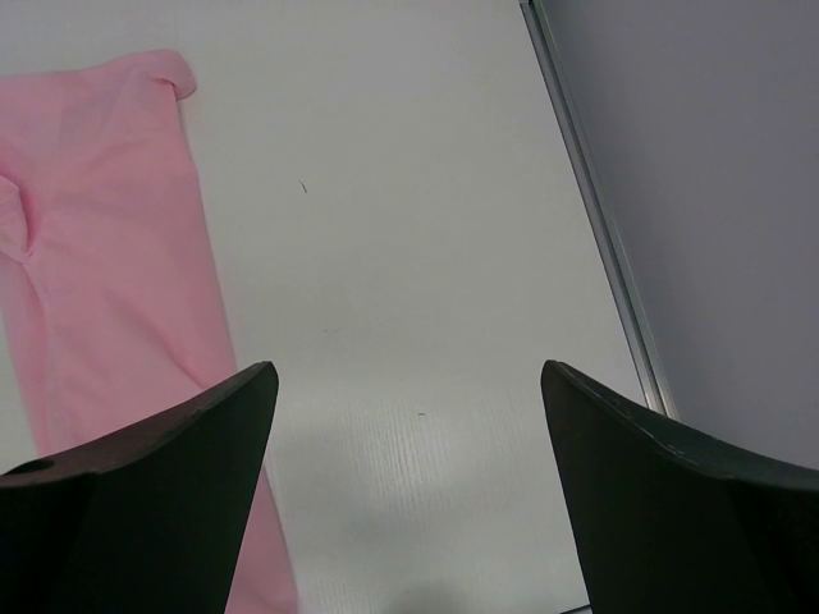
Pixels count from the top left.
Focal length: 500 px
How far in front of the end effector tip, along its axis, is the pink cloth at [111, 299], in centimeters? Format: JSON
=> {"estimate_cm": 18.8}
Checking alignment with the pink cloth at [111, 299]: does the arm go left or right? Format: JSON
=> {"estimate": "left"}
